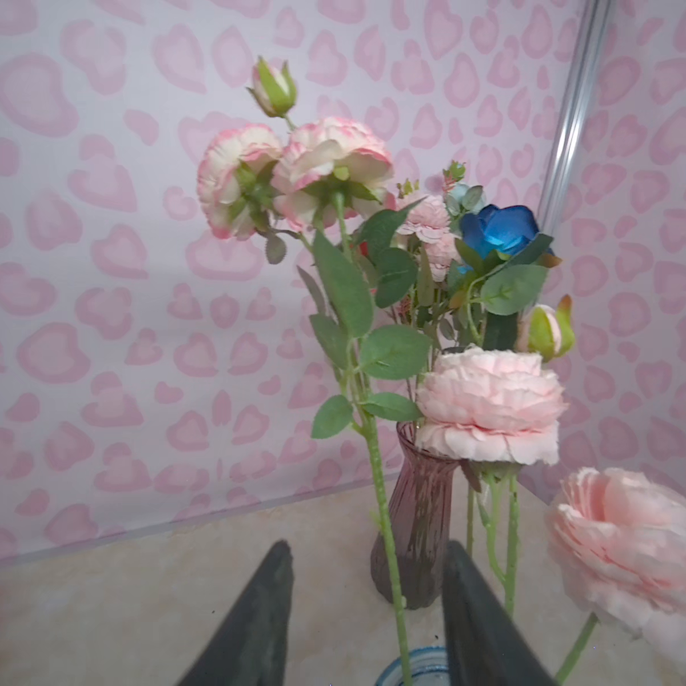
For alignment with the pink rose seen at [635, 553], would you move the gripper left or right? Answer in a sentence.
I'm going with right.
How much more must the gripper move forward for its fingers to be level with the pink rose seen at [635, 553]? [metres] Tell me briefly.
Roughly 0.045 m ahead of the tips.
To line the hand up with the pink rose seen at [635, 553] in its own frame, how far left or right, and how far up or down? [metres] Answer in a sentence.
Move 0.117 m right and 0.060 m down.
